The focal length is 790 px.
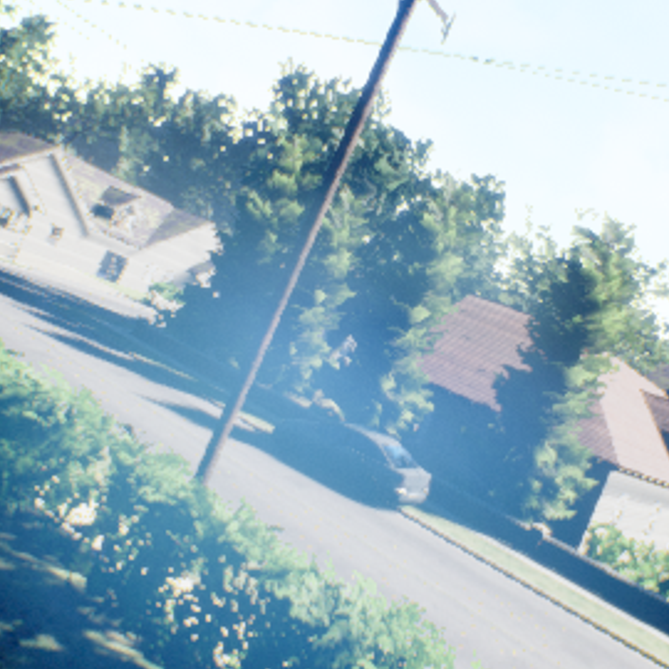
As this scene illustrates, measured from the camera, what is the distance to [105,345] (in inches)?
1181

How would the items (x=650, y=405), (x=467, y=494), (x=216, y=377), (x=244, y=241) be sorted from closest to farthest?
(x=467, y=494) → (x=216, y=377) → (x=244, y=241) → (x=650, y=405)

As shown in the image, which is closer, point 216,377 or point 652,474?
point 652,474

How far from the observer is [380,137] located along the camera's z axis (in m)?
38.4

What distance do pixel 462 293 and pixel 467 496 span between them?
17.1m

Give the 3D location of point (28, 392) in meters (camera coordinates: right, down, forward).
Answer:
(-4.02, 0.76, 11.02)

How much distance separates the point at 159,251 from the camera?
6702cm

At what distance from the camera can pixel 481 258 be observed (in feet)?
127

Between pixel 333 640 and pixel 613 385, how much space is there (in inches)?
1112

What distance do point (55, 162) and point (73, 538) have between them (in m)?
52.9

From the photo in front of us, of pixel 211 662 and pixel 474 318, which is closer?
pixel 211 662

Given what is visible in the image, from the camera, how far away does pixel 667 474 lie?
31.9 meters

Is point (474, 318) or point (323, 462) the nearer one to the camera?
point (323, 462)

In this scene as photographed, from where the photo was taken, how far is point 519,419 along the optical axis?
2462 centimetres

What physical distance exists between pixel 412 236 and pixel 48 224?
38300 millimetres

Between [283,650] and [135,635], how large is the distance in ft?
8.10

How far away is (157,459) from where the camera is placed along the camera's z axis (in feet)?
33.6

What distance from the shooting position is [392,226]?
34901 mm

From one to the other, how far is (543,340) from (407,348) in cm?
542

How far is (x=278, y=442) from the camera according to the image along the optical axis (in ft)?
77.4

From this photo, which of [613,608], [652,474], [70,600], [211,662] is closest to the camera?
[211,662]

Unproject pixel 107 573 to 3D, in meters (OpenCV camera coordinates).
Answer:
(-2.48, 2.66, 9.21)

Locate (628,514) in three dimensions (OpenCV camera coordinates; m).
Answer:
(11.20, 6.76, 29.19)
